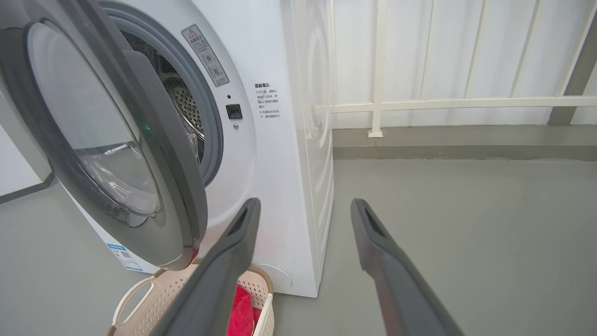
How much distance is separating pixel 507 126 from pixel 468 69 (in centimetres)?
42.1

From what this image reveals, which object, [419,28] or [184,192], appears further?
[419,28]

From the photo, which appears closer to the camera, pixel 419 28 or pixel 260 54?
pixel 260 54

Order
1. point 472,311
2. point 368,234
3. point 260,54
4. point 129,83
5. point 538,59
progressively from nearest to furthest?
point 368,234, point 129,83, point 260,54, point 472,311, point 538,59

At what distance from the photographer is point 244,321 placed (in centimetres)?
48.3

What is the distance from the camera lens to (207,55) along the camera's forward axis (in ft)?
1.073

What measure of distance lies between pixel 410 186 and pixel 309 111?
29.02 inches

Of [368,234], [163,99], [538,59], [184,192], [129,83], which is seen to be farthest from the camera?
[538,59]

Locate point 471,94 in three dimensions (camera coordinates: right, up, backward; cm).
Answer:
(85.7, 45.4, -108.7)

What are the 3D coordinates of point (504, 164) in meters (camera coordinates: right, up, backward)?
(0.954, 0.103, -1.014)

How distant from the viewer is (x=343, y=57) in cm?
114.8

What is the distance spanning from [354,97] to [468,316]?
106.7 cm

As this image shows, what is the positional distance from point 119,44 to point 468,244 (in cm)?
88.1

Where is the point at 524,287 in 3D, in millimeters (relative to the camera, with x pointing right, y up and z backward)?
(569, -251, -541)

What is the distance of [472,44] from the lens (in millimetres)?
994

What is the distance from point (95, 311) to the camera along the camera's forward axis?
0.643 metres

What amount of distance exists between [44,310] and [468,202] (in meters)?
1.471

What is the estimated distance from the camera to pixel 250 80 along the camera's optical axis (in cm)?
31.4

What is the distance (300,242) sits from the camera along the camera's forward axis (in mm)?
468

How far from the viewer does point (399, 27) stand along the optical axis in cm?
103.5

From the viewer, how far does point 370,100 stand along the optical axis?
4.010 feet

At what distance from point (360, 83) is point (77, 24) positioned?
1.205m

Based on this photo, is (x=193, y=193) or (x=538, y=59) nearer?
(x=193, y=193)
